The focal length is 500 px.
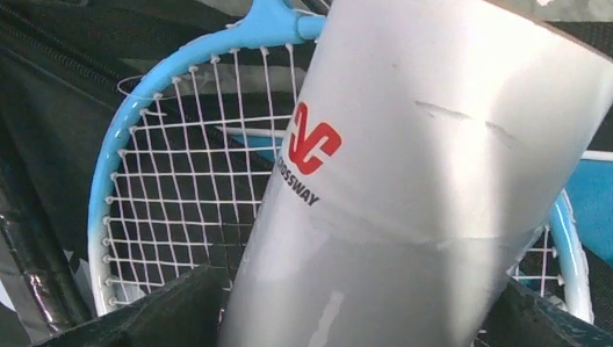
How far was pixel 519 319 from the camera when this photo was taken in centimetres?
9.9

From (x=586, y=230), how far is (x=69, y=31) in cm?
21.1

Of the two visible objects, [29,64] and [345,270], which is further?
[29,64]

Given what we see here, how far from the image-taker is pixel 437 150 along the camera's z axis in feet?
0.291

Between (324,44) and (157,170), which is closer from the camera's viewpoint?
(324,44)

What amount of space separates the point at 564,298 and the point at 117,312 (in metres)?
0.124

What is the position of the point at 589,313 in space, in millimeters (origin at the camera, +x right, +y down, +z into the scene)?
(84, 41, 136)

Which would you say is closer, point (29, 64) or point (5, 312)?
point (29, 64)

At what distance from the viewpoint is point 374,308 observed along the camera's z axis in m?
0.099

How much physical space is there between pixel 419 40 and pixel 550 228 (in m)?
0.086

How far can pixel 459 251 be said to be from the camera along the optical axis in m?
0.094

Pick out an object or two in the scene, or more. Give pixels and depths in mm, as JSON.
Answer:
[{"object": "light-blue-framed racket", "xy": [178, 201], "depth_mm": 203}, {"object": "long white tube", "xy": [406, 166], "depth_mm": 91}]

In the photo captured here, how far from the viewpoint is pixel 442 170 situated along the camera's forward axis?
8.9 cm

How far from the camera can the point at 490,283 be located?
0.332 feet

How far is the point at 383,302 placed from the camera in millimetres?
98

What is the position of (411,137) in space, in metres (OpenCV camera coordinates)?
(0.019, -0.006, 0.090)

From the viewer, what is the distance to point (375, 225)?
9.5cm

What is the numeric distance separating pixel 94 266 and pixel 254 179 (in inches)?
3.57
